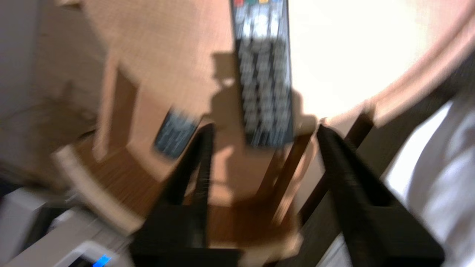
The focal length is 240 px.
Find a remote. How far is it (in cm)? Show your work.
Location: (259, 15)
Edges: (240, 74), (290, 71)
Apparent size = √((290 − 240)² + (74 − 71)²) = 50 px
Physical size ≈ 4.7 cm
Depth = focal length × physical size ÷ apparent size = 240 × 4.7 ÷ 50 = 22.6 cm
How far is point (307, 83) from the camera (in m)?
0.233
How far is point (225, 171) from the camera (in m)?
0.406
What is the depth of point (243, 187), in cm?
41.3
